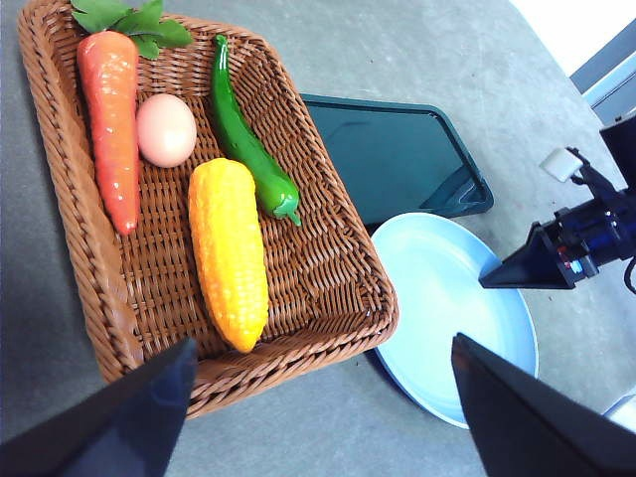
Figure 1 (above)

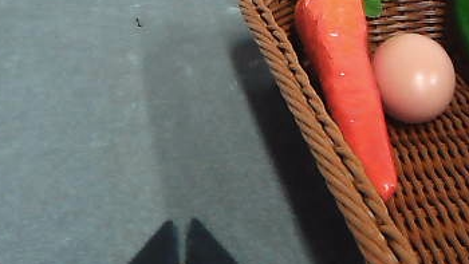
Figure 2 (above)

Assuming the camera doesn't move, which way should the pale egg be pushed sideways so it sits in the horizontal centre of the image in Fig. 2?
Left
